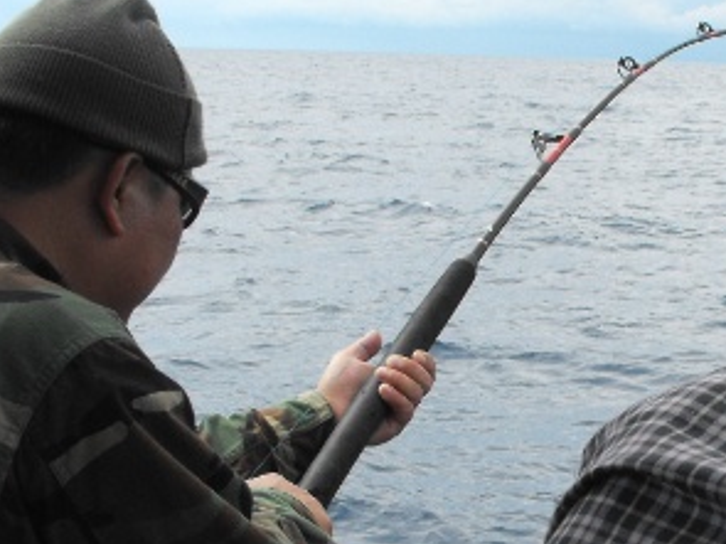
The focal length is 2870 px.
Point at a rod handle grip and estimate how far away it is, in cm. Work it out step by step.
Pixel: (367, 392)
Opposite edges: (313, 493), (471, 252)
Size in pixels = √((471 - 313)² + (493 - 252)²) = 288 px
True size ≈ 33.6 cm
Depth = focal length · true size / size in pixels = 2870 · 33.6 / 288 = 334.8 cm
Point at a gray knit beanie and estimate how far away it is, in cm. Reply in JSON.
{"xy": [94, 72], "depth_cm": 273.6}
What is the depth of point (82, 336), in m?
2.563
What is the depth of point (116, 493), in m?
2.557
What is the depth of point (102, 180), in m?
2.758
